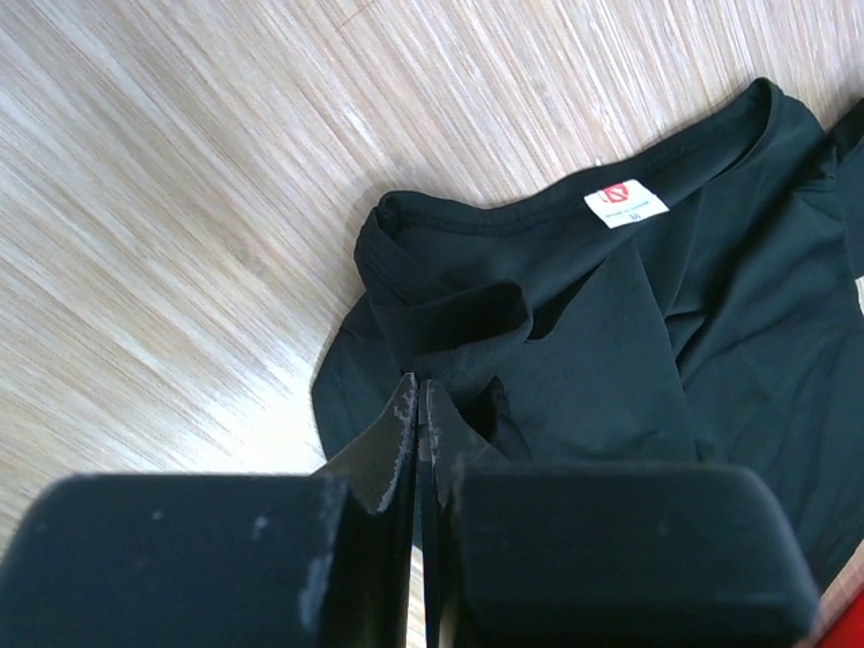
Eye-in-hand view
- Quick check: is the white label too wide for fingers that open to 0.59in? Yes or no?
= yes
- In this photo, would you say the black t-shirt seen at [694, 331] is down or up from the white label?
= down
